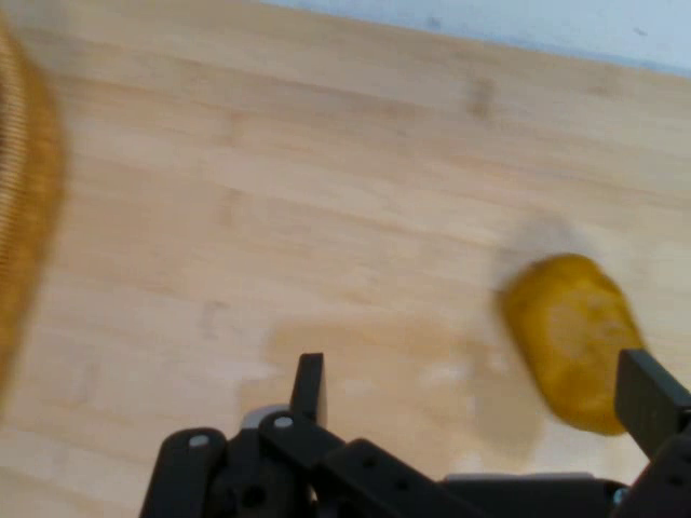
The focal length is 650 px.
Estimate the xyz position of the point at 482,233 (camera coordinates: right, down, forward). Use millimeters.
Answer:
(78, -14, 377)

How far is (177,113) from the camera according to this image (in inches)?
16.37

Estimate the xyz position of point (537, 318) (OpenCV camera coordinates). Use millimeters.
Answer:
(97, 31, 335)

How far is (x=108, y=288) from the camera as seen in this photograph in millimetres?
398

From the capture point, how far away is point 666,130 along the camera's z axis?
1.226ft

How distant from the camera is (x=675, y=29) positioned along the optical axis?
374mm

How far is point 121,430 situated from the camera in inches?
14.89

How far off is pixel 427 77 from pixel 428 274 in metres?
0.121

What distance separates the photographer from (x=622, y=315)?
32.8cm

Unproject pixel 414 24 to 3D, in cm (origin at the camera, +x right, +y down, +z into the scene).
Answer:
(4.3, -14.7, 41.3)

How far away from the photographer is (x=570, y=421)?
331 mm

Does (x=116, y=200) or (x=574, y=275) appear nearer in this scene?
(x=574, y=275)

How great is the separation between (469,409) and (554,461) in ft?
0.167

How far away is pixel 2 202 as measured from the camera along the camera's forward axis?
322mm

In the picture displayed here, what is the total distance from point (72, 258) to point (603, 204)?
0.316 meters

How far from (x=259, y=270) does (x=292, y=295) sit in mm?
25

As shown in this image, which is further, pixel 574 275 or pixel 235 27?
pixel 235 27

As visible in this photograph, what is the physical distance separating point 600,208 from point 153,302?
26.6cm

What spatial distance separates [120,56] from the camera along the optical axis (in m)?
0.428

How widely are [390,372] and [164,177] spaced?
185 millimetres
